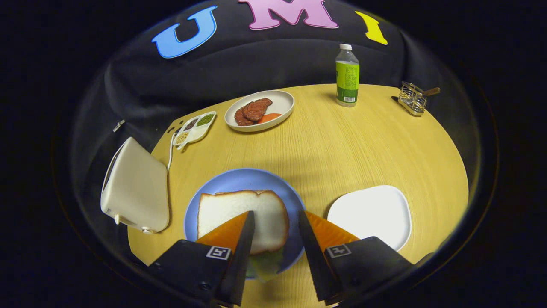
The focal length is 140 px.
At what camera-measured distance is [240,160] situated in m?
0.281

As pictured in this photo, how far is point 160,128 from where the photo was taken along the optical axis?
25.28 inches

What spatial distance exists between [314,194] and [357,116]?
24.7 centimetres

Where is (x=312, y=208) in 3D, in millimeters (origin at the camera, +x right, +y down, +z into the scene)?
(51, 83, 190)

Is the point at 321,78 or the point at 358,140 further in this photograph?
the point at 321,78

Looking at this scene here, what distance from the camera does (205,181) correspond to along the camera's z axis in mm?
263

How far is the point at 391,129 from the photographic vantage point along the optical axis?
0.243 metres

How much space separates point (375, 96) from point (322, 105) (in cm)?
22.1

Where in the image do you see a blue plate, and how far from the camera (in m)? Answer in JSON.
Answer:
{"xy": [239, 180], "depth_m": 0.230}

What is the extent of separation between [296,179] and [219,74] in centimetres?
55.1

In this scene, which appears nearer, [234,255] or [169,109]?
[234,255]

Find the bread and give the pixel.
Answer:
[237, 210]

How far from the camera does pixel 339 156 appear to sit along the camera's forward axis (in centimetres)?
23.6

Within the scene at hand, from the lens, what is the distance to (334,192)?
0.198 meters

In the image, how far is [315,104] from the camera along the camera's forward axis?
0.357 meters

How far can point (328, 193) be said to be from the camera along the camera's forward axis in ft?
0.655

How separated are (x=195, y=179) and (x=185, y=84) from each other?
20.79 inches

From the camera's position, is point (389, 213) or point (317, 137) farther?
point (317, 137)

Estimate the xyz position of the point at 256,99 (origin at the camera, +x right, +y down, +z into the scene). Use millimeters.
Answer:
(-69, -227, 417)
